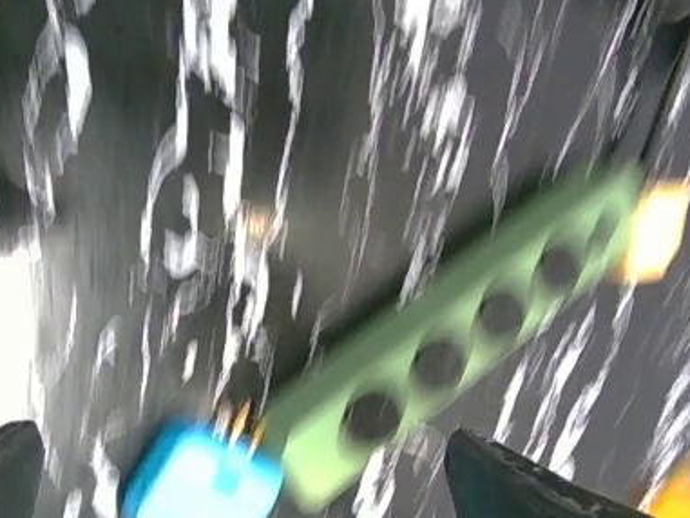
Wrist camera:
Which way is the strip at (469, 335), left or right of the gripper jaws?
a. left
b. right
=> b.
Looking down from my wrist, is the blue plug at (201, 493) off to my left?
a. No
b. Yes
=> b.
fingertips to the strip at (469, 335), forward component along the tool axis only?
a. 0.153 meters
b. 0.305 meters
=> a.
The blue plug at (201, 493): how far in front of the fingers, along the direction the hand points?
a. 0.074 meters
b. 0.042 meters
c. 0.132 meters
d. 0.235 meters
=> a.
